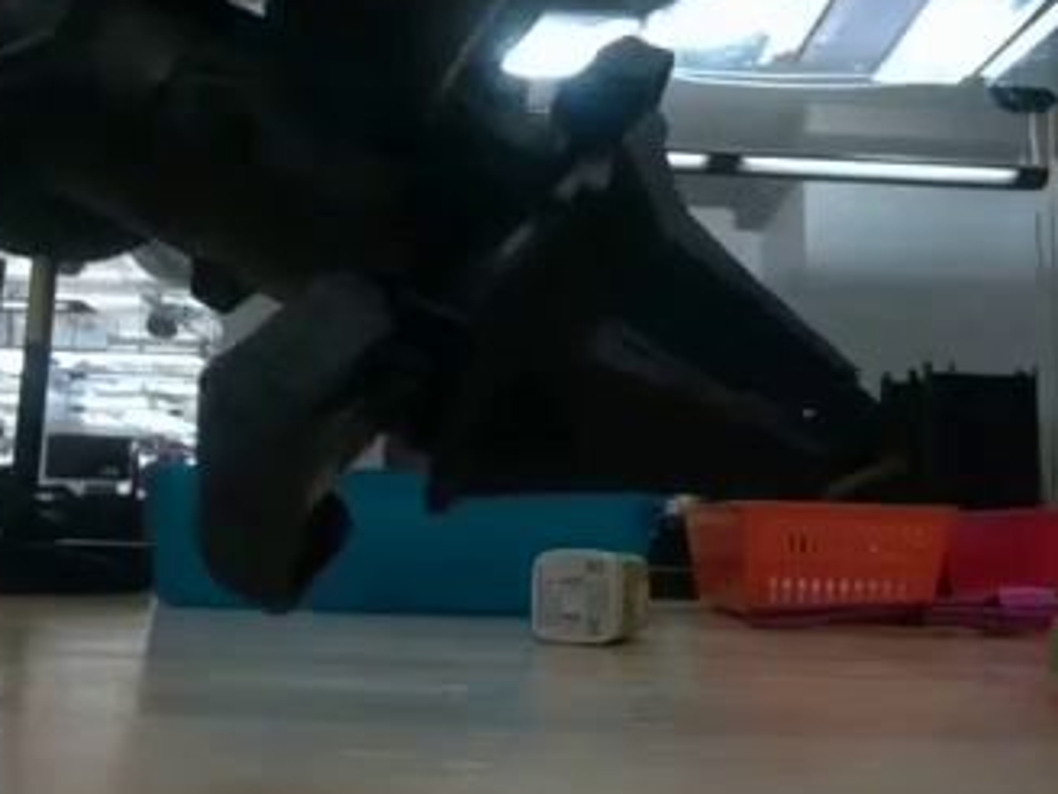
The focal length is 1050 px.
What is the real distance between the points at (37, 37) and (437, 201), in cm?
9.5
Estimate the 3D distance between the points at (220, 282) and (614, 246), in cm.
9.2
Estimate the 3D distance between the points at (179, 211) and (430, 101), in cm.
6.9
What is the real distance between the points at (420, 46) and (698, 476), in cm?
10.0
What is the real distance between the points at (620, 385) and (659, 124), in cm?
7.9
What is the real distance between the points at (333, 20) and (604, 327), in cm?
7.6
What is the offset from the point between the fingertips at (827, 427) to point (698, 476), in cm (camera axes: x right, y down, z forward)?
-2.9, 1.0, -0.9
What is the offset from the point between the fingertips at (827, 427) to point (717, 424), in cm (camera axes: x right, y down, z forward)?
-2.7, 0.0, -1.9
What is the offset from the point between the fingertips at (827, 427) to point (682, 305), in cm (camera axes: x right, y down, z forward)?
-2.8, -2.9, 1.9
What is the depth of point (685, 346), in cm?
25.2
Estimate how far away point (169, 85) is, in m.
0.22
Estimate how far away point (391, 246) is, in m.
0.21
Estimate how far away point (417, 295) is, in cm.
19.2
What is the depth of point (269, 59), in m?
0.22
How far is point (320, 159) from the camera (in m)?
0.20
